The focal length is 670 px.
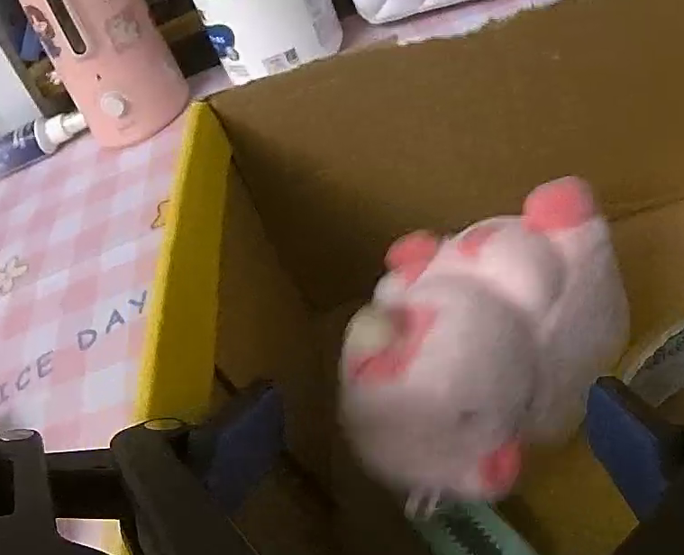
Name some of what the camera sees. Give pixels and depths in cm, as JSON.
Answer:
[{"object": "yellow-edged cardboard box", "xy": [183, 257], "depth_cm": 18.0}, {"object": "green-lidded white jar", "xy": [264, 0], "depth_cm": 42.2}, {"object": "pink plush pig", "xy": [489, 338], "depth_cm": 17.3}, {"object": "pink cylinder", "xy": [97, 31], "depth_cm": 43.4}]

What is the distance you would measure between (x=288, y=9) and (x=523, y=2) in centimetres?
17.1

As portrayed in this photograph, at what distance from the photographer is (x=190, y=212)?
19.4 centimetres

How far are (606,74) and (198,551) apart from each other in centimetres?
21.9

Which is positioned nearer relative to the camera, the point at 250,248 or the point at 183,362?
the point at 183,362

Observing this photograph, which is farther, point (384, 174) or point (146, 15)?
point (146, 15)

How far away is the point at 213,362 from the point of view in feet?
0.572

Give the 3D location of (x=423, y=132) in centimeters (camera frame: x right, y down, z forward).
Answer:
(2.9, -5.2, 23.9)

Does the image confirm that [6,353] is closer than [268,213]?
No

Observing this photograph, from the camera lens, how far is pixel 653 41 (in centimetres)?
21.8

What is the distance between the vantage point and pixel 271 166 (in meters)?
0.246

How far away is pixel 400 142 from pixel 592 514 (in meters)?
0.147

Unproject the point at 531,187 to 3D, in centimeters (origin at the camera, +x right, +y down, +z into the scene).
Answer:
(7.4, -3.5, 25.5)

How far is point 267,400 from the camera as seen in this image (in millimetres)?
130

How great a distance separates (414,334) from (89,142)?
438 millimetres

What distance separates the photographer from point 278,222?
0.261 meters

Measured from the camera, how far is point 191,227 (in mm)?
192

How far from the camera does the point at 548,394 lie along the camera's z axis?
0.185 metres
